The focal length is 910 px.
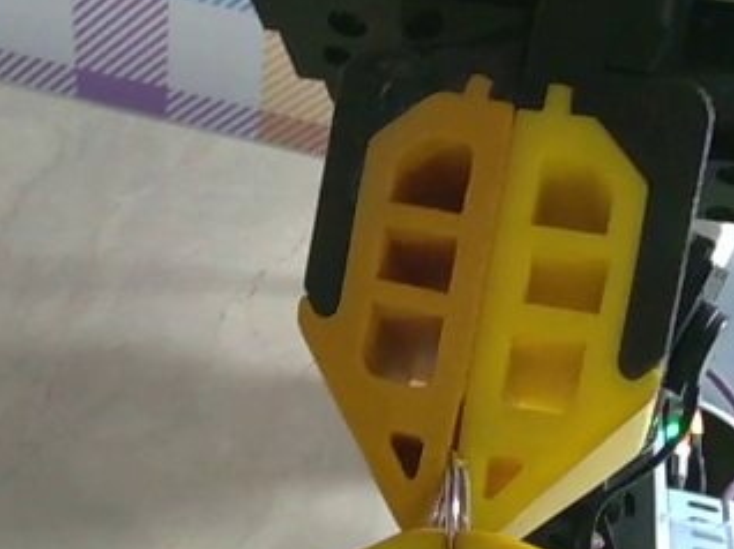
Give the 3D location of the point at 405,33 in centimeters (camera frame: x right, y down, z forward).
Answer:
(0.6, -3.9, 14.4)

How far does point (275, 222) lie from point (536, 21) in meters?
0.549

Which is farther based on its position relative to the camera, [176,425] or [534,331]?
[176,425]

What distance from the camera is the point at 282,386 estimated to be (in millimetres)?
534

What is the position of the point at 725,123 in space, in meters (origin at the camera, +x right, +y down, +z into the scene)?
(0.061, -0.026, 0.149)

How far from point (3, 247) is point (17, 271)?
0.091 feet

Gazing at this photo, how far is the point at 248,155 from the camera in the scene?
28.85 inches

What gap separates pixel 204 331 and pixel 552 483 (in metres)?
0.463

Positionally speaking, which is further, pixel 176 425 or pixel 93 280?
pixel 93 280

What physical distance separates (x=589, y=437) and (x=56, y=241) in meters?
0.553

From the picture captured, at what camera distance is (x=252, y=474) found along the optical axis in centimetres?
48.0

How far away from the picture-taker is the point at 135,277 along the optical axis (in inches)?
23.44

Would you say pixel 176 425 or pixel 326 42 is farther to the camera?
pixel 176 425

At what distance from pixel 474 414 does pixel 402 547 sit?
1.35 inches

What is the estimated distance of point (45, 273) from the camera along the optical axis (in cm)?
58.7

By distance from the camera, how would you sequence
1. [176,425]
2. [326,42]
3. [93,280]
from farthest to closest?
[93,280] → [176,425] → [326,42]

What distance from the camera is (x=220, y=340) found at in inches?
21.99

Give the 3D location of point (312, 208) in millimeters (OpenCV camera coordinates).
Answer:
(-39, -50, 683)

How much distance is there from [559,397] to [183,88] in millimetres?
762

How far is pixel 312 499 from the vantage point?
0.472m

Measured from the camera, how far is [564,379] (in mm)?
120

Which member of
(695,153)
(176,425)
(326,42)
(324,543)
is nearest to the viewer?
(695,153)

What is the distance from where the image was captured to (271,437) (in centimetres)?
50.2
